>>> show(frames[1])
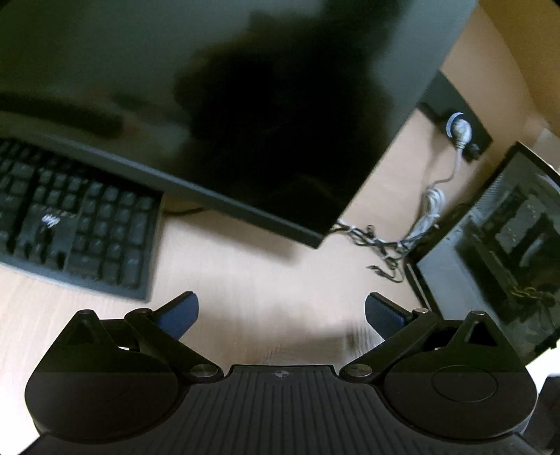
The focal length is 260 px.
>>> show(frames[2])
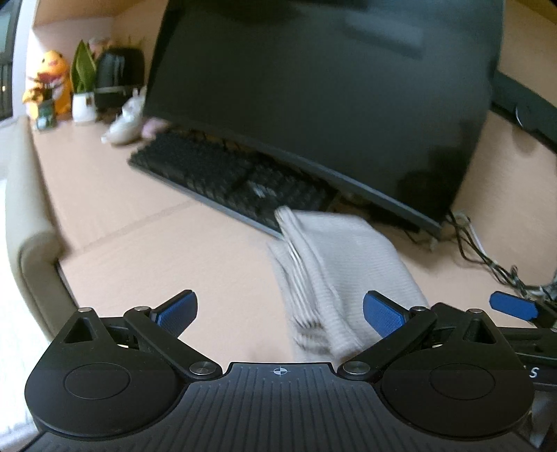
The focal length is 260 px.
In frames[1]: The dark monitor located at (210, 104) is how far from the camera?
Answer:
About 7.1 inches.
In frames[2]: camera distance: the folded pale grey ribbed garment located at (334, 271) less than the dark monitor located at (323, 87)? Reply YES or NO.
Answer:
YES.
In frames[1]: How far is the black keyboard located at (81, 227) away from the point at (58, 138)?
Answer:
About 3.4 inches.
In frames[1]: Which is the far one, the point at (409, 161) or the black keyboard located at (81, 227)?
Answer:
The point at (409, 161).
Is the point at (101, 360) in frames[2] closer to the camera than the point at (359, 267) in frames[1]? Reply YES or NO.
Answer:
YES.
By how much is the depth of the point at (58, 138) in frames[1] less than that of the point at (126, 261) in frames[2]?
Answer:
5.4 inches.
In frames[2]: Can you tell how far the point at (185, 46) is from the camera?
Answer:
About 16.8 inches.
